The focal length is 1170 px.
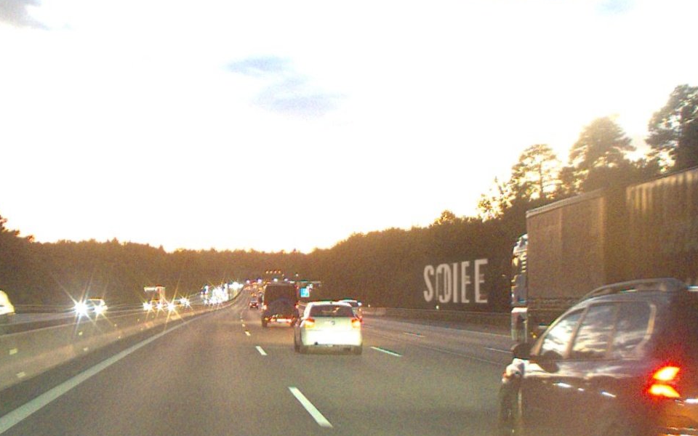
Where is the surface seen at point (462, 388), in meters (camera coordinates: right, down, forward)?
(2.01, 2.92, 21.15)

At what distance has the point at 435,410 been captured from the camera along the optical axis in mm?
16988

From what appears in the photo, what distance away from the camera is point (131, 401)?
17.5 meters

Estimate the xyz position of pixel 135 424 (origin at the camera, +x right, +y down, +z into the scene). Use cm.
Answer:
(-265, 244, 1435)

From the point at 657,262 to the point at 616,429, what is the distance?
16.8 m

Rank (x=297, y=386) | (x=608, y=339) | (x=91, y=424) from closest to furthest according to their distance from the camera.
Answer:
(x=608, y=339) < (x=91, y=424) < (x=297, y=386)

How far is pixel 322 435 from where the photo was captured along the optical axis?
1358 centimetres

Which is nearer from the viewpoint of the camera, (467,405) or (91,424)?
(91,424)

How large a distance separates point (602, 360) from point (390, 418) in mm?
6921

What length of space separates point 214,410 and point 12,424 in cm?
317

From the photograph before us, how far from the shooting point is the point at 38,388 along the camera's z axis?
64.1ft

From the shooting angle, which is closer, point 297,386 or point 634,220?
point 297,386

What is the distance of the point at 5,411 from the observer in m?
15.5

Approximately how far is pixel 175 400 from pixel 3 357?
355cm

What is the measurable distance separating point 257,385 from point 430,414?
5804mm

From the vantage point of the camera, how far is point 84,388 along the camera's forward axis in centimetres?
1989

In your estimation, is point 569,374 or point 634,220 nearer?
point 569,374

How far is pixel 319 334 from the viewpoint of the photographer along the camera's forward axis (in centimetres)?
3136

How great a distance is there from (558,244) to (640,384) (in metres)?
24.3

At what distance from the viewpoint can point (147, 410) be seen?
1610 centimetres

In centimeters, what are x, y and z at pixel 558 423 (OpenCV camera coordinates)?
(170, 159, 966)

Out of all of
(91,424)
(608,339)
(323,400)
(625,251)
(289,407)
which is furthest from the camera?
(625,251)

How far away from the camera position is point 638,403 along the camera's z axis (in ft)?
26.7
